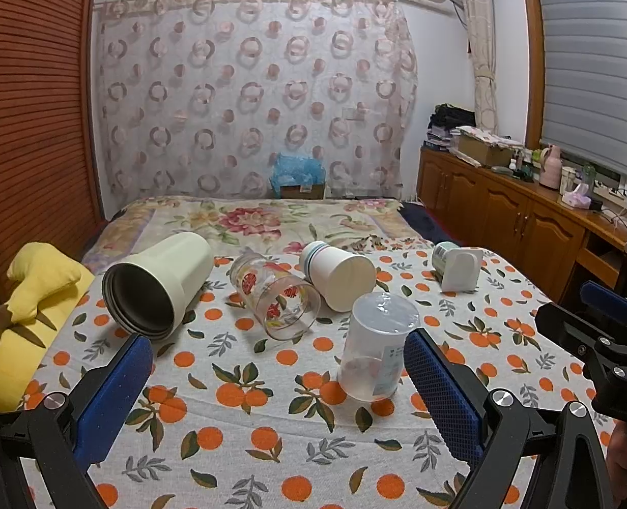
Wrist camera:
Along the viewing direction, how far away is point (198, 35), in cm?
161.1 cm.
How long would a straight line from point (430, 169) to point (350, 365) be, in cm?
227.2 cm.
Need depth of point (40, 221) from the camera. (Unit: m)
0.711 m.
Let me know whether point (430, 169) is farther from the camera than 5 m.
No.
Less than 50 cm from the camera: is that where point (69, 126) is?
No.
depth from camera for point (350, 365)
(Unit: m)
0.245 m.
